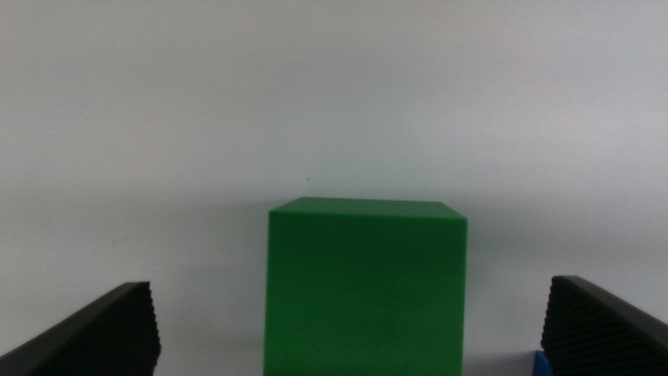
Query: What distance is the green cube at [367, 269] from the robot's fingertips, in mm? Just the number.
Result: 11
